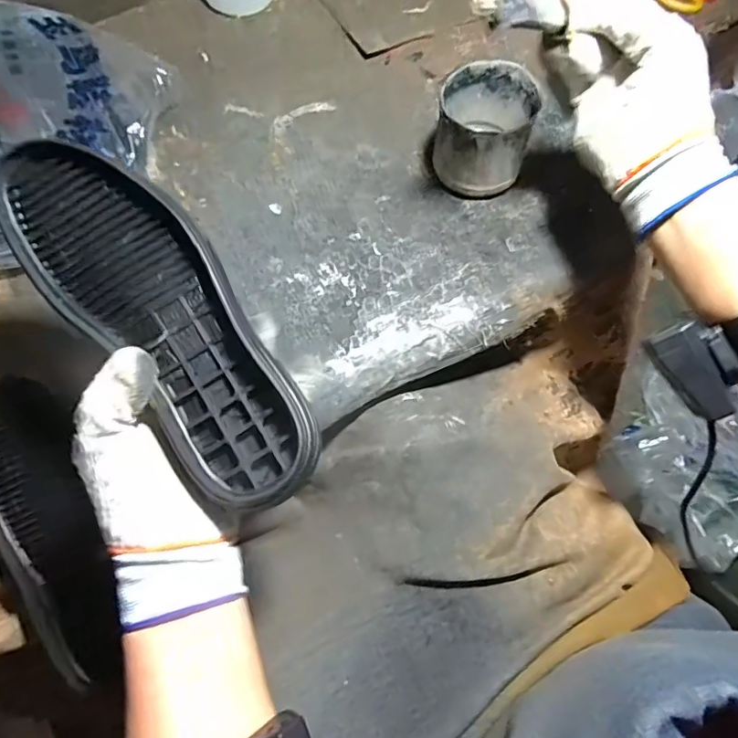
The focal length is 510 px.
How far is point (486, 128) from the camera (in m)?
0.463
